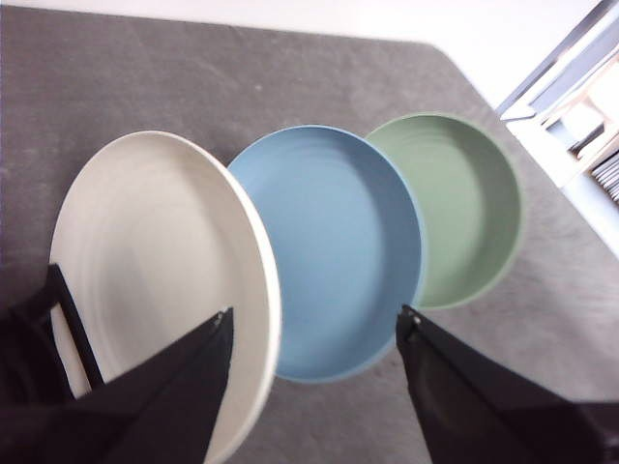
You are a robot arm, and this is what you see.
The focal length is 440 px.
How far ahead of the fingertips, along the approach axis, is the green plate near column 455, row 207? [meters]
0.318 meters
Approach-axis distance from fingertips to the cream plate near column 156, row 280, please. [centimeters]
15.2 centimeters
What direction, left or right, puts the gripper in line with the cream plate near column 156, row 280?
left
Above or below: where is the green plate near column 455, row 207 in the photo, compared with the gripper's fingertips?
above
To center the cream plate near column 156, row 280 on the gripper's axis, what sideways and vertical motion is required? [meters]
0.108 meters left, 0.063 meters down
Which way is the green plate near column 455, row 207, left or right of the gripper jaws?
right
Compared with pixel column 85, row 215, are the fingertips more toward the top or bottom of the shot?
bottom
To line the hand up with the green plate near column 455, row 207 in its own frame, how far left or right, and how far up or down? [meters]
0.142 meters right, 0.062 meters down
